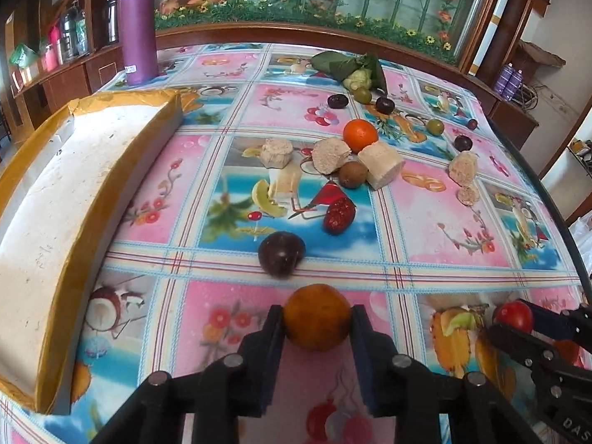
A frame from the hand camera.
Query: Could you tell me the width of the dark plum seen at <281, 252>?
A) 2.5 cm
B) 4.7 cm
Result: A) 2.5 cm
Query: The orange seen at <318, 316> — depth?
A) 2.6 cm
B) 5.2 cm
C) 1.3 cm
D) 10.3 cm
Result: D) 10.3 cm
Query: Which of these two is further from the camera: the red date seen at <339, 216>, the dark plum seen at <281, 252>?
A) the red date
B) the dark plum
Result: A) the red date
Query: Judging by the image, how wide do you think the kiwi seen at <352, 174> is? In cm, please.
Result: 2.2 cm
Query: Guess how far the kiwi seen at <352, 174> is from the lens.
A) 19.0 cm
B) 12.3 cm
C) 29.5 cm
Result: A) 19.0 cm
